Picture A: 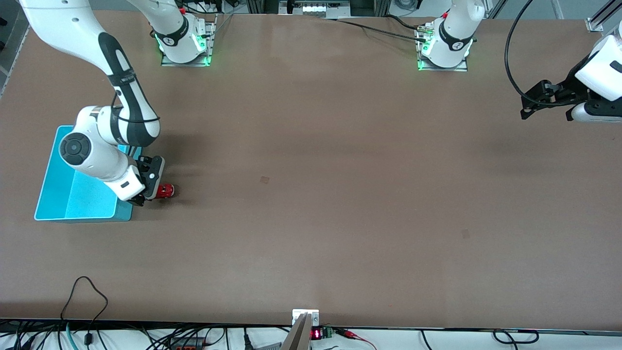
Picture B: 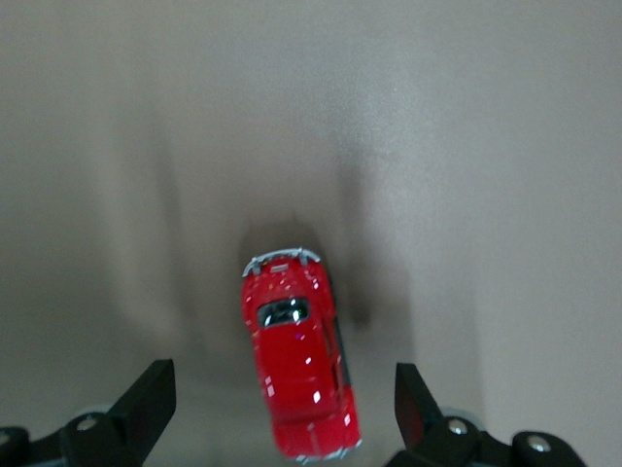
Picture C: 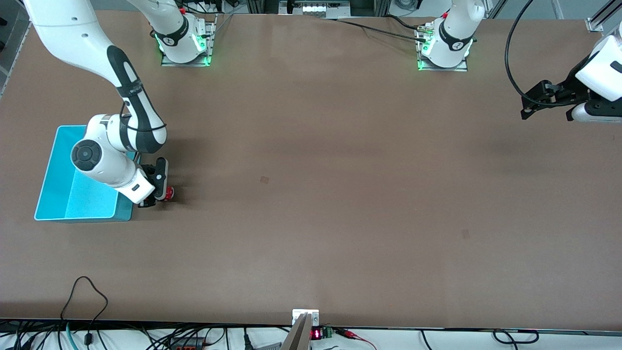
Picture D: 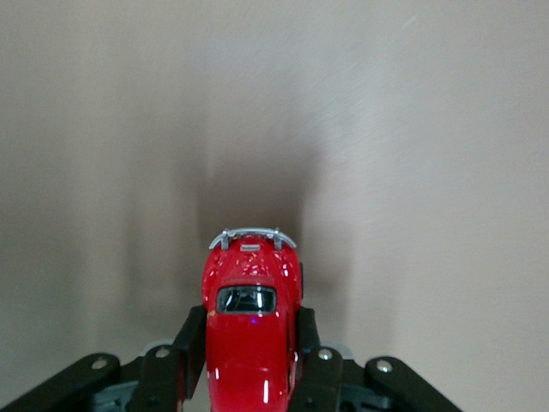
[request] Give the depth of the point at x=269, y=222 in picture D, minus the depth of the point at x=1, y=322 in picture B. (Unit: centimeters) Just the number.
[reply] -2.9
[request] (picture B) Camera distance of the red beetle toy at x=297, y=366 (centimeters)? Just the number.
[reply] 16.3
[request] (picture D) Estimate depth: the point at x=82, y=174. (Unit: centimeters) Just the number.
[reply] 17.3
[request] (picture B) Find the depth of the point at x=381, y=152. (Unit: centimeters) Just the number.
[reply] 18.6
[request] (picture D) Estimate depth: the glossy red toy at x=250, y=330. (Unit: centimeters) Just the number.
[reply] 13.4
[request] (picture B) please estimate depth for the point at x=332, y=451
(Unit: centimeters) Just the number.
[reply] 17.8
